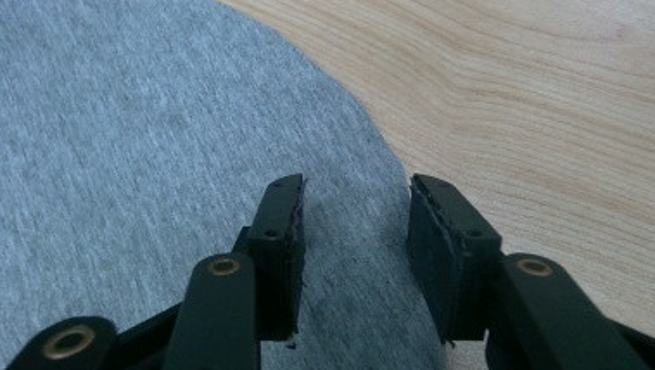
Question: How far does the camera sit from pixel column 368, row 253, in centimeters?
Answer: approx. 8.9 centimeters

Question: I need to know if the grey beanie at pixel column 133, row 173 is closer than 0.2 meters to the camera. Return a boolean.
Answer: true

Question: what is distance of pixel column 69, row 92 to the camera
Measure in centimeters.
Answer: approx. 12.2 centimeters

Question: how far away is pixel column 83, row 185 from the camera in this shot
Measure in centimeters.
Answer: approx. 11.5 centimeters

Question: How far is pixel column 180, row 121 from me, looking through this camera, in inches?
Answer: approx. 4.7 inches

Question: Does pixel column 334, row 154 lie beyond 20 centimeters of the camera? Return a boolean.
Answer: false

